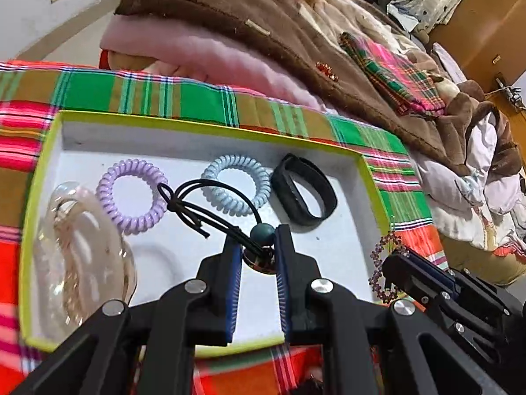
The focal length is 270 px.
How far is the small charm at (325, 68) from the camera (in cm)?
51.1
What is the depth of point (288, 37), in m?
0.435
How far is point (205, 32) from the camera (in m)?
0.348
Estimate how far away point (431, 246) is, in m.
0.294
